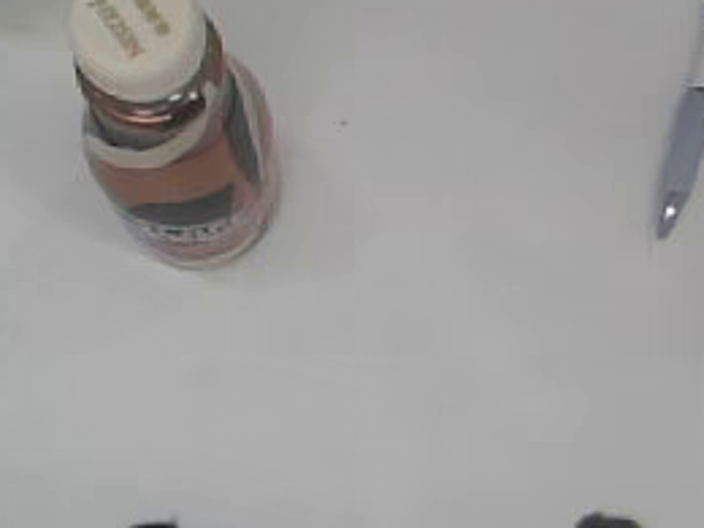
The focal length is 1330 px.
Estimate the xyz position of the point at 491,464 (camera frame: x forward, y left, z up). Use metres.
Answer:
(0.457, -0.048, -0.069)

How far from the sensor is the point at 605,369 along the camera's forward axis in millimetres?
464

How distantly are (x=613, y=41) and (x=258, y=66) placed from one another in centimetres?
13.0

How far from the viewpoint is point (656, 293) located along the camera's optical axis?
0.469 meters

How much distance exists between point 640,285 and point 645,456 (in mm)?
60

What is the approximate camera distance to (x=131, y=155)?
36.3 cm

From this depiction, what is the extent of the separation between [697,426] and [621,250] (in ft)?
0.218

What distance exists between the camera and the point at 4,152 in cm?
47.7

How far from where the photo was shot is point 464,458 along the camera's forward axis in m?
0.457

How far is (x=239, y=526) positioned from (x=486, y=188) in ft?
0.482

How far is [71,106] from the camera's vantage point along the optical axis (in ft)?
1.578

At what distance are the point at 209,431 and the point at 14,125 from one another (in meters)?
0.131

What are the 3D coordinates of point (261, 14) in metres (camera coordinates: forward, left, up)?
(0.490, 0.033, 0.092)

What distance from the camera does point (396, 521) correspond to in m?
0.452

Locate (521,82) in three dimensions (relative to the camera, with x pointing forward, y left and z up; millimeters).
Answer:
(485, -62, 66)

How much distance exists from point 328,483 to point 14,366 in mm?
116

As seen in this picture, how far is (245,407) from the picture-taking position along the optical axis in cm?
46.0

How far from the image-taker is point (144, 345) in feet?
1.522
